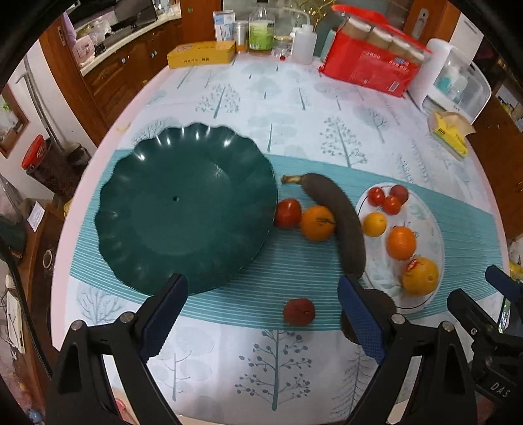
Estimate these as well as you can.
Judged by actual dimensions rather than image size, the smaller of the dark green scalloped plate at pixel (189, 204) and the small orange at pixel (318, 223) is the small orange.
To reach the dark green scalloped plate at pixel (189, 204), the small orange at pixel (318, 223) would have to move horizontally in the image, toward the left.
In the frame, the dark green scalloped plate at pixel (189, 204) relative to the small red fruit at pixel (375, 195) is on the left.
